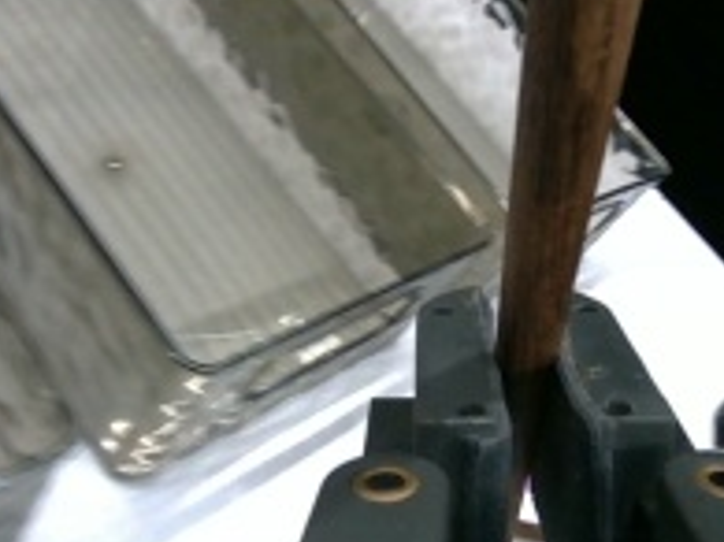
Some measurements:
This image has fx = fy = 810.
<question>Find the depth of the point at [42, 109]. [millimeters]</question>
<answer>361 millimeters</answer>
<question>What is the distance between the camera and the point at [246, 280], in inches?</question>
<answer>13.9 inches</answer>
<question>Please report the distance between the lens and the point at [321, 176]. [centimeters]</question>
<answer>38.2 centimeters</answer>
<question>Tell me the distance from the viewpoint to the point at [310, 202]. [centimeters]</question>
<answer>39.1 centimeters</answer>
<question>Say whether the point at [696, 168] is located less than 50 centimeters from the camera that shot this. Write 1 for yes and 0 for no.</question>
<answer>0</answer>
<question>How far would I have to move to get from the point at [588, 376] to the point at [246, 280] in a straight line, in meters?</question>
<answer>0.278 meters</answer>
